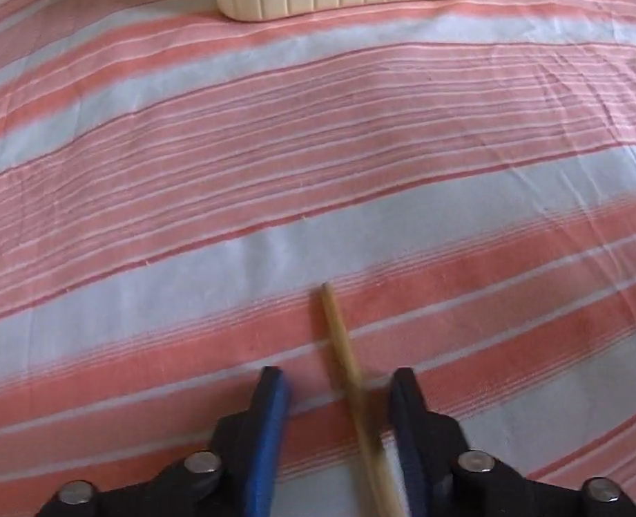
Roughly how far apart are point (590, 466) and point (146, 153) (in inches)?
8.05

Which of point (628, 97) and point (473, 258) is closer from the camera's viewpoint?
point (473, 258)

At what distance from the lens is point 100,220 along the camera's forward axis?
15.3 centimetres

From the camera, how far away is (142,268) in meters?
0.14

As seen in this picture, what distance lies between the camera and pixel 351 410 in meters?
0.12

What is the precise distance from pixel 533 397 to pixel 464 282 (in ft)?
0.15

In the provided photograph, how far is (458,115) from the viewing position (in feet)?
0.56

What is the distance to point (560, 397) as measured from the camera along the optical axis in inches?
4.60

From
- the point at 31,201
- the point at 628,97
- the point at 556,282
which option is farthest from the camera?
the point at 628,97

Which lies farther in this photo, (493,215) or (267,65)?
(267,65)

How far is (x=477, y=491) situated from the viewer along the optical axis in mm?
67

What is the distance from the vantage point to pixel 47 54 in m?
0.21

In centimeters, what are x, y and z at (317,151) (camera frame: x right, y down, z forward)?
(0.0, -4.2, 16.4)

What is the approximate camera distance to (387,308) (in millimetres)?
134

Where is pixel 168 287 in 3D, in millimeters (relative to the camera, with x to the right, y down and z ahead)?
(-51, 9, 139)

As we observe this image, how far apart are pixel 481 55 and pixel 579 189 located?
91 mm

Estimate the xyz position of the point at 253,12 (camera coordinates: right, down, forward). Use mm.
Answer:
(-37, -136, 206)

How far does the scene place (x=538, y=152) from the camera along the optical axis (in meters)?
0.16

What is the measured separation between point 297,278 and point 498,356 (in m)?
0.07

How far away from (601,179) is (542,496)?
0.15 metres

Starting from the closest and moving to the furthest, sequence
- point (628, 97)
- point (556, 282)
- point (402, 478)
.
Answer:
point (402, 478), point (556, 282), point (628, 97)

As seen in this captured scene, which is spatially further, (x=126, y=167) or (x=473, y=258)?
(x=126, y=167)

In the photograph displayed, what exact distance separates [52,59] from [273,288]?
0.21 metres
